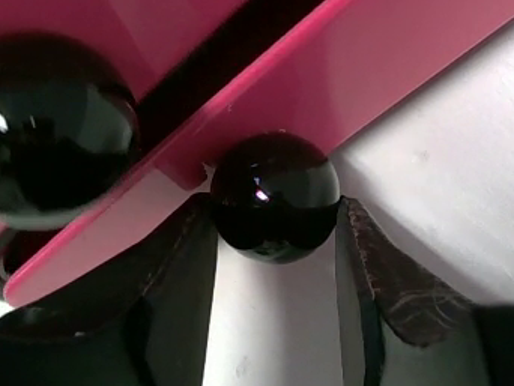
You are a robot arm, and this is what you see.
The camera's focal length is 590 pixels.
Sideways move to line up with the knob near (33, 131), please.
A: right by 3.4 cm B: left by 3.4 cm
B

